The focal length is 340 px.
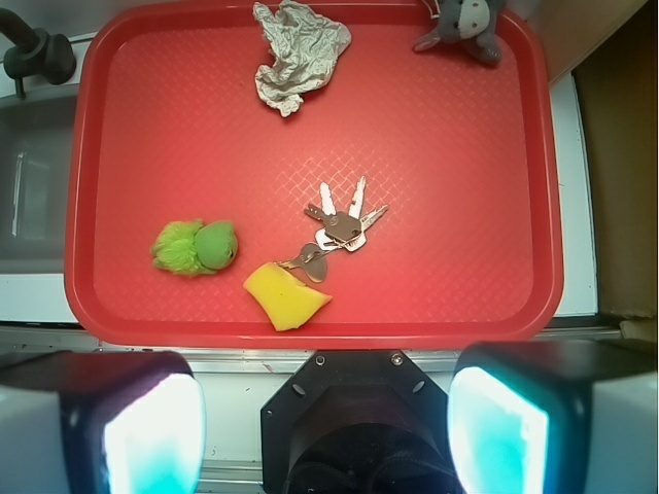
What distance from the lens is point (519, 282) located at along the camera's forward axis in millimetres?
283

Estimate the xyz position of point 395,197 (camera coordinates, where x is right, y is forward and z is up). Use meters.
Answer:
(0.071, 0.291, 0.047)

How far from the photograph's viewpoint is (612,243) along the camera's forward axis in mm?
272

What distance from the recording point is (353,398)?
23.5 centimetres

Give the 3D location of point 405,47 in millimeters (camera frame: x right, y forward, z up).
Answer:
(84, 300, 186)

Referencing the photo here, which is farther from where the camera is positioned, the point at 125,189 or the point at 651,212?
the point at 125,189

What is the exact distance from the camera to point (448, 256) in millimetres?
286

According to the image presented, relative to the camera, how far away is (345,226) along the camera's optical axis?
0.28m

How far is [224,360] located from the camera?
0.921ft

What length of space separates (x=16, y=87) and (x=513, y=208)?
503mm

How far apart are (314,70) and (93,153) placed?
213mm

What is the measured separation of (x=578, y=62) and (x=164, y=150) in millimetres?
369

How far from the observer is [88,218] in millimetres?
295

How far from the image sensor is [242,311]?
0.29m

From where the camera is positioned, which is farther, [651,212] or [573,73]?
[573,73]

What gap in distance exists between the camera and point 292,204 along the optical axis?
29.4 cm

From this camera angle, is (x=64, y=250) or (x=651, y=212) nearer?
(x=651, y=212)

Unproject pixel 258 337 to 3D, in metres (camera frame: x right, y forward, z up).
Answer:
(-0.044, 0.273, -0.069)

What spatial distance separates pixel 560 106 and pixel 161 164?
37.2 centimetres

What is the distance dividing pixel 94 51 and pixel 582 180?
471 millimetres

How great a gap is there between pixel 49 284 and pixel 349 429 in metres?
0.30
